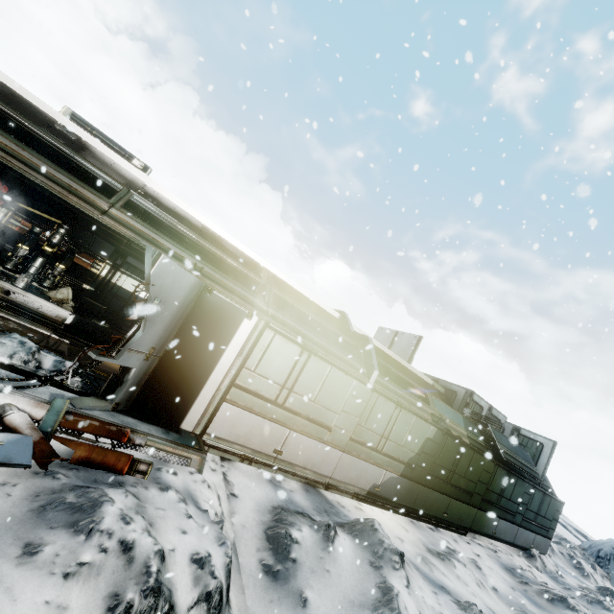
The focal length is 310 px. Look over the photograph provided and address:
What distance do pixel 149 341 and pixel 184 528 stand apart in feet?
9.75

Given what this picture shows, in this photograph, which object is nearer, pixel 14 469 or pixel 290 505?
pixel 14 469

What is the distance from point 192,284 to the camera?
567cm

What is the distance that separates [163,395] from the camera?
592 centimetres

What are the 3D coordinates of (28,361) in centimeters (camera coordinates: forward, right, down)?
(519, -471, 92)

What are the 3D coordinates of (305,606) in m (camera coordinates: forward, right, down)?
(4.13, -0.02, 4.04)

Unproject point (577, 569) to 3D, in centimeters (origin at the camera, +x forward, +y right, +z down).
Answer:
(1661, 1461, 1420)

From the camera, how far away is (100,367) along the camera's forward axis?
8258 millimetres

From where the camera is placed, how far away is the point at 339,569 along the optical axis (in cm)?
486

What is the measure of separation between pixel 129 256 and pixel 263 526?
37.2 feet

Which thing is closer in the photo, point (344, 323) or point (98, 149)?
point (98, 149)

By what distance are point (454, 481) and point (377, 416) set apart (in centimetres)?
463

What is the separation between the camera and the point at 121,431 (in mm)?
4766

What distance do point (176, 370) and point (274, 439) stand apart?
8.99 ft

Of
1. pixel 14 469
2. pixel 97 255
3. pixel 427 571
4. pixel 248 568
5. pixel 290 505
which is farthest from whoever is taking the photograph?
pixel 97 255

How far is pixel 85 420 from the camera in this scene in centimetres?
452

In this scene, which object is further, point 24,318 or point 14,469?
point 24,318

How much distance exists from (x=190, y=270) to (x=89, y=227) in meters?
7.67

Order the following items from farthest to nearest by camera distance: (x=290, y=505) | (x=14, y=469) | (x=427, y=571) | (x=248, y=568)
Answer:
(x=427, y=571), (x=290, y=505), (x=248, y=568), (x=14, y=469)

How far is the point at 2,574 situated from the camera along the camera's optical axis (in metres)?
2.35

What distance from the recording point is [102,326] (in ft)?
35.3

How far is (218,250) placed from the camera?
279 inches

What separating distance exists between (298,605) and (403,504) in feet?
20.6
